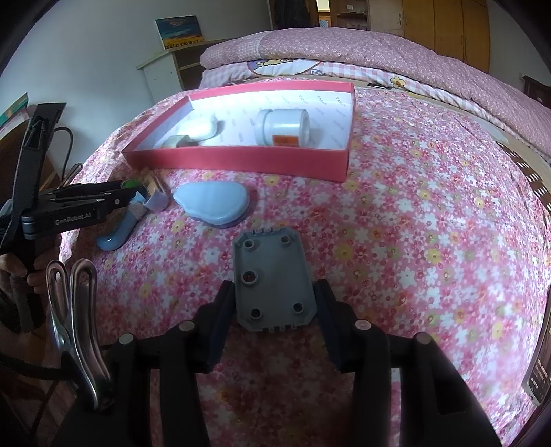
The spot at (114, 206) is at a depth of 0.154 m.
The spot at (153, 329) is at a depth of 0.119 m.
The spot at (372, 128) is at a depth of 0.203 m.
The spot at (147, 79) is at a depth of 1.011 m.
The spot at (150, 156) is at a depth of 0.205 m.
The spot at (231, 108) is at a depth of 0.279 m.
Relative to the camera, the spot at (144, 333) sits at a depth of 0.118 m.
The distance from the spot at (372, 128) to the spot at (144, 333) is 0.293 m.
